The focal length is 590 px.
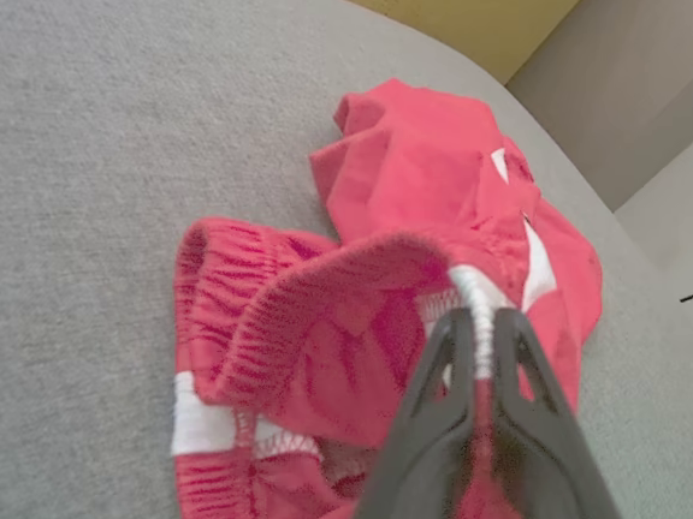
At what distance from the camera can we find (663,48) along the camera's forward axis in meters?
0.71

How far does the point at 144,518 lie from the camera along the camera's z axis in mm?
146

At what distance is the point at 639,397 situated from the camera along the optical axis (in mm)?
314

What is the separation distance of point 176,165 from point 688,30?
71.9cm

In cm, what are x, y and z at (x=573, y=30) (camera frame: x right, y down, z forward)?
(31.1, -32.1, 77.9)

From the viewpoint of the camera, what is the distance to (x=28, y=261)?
171 mm

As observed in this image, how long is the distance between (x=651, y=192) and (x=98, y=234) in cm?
95.3

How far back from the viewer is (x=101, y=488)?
14.5 centimetres

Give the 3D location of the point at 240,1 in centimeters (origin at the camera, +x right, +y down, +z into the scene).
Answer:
(-6.0, -15.0, 36.7)

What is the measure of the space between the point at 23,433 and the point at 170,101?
147mm

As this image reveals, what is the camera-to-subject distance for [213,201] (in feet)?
0.74

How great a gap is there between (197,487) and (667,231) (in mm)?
970

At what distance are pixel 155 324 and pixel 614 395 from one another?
0.779 feet

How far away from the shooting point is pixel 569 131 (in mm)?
801

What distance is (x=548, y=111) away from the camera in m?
0.82

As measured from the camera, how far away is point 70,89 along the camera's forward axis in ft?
0.73

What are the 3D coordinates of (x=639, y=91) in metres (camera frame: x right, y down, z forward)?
(0.390, -0.229, 0.736)
